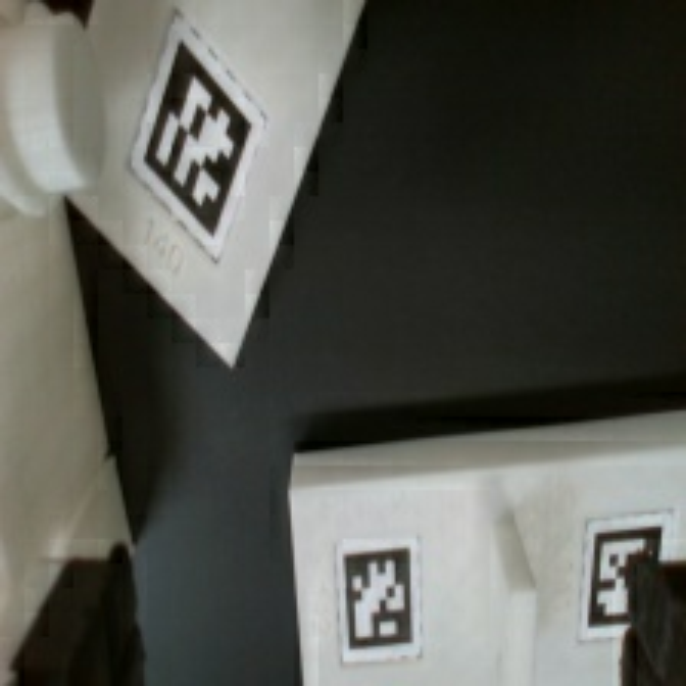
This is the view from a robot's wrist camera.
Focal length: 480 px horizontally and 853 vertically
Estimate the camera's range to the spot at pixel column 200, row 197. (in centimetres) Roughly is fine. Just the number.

12

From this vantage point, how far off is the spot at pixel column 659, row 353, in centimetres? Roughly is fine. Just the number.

15

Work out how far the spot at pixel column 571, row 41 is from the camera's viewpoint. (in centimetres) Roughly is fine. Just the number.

13

